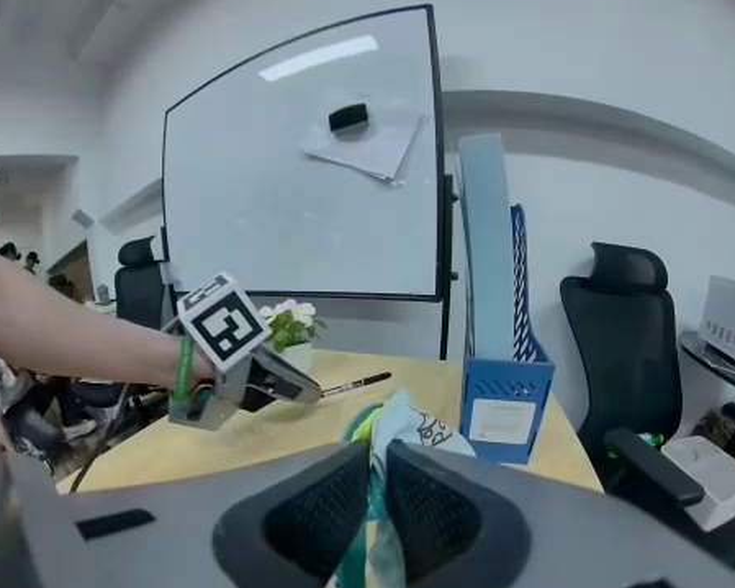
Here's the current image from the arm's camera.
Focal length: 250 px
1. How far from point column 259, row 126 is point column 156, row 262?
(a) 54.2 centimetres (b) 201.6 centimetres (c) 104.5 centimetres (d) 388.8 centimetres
c
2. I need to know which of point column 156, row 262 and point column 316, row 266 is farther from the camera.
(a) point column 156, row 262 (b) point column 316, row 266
a
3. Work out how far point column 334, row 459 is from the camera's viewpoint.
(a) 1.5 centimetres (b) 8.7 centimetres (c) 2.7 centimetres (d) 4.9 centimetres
b
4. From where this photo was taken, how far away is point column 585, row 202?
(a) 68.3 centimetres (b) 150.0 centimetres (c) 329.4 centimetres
a
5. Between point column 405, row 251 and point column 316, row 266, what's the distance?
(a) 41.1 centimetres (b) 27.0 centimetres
b
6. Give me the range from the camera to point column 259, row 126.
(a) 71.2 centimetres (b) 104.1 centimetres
a
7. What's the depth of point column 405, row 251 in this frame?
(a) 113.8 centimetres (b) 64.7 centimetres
b
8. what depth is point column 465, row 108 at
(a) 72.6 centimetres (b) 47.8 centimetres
a
